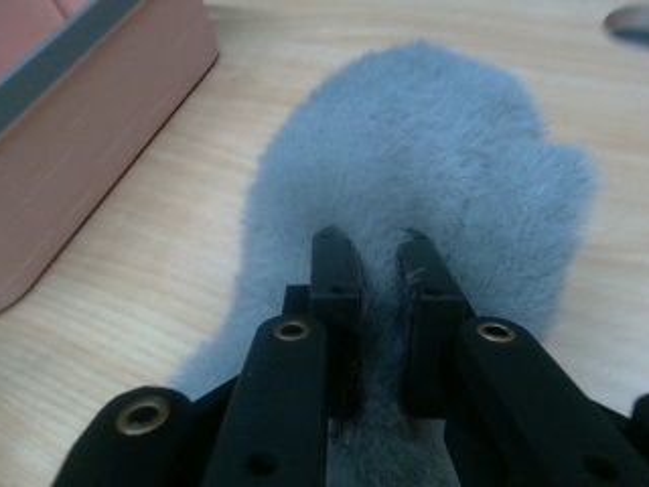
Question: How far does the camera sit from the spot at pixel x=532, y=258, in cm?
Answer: 9.7 centimeters

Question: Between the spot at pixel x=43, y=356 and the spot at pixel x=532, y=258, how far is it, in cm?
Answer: 22.4 centimeters

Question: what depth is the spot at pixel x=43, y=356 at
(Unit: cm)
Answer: 21.4 centimeters

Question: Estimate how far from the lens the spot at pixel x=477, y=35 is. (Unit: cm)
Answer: 30.0 centimeters

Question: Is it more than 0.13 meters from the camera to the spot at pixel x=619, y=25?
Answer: Yes

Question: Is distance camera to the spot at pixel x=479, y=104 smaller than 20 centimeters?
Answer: Yes

